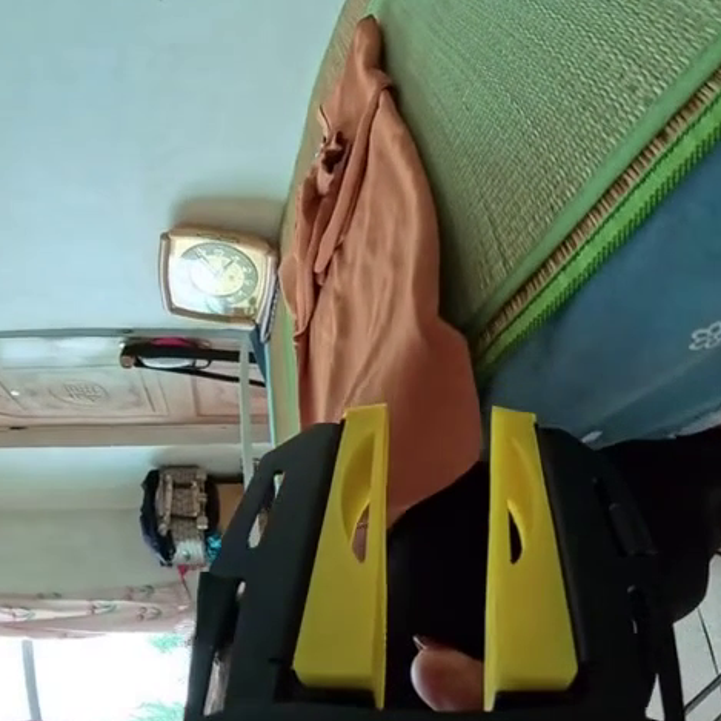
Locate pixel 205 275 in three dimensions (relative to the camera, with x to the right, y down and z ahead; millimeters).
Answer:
(-492, -271, 1328)

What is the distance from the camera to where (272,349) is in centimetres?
134.9

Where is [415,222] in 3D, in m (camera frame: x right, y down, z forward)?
(0.034, -0.092, 0.280)

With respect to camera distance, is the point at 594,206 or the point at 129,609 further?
the point at 129,609

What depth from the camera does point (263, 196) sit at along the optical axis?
3.893ft

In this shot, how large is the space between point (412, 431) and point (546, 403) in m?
0.08

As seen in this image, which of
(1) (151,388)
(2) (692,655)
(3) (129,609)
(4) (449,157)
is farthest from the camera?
(3) (129,609)

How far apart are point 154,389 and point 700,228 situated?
2.14m

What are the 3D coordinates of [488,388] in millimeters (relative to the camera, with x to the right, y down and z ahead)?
(69, 14, 226)

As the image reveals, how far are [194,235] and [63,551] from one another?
2829 mm

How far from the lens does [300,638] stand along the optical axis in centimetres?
6.1

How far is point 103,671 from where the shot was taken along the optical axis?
93.38 inches

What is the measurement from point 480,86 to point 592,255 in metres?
0.19

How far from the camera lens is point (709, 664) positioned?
1.386 ft

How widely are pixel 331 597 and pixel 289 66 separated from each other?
1.11 m

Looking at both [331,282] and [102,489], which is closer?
[331,282]

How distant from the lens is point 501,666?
52 mm

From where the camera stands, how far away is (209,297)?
1403 millimetres

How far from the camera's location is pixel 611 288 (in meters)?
0.16

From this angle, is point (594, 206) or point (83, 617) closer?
point (594, 206)

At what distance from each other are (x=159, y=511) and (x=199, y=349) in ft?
4.00

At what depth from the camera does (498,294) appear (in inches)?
8.38

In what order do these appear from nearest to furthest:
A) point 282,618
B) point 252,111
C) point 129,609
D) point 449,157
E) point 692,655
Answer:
1. point 282,618
2. point 449,157
3. point 692,655
4. point 252,111
5. point 129,609
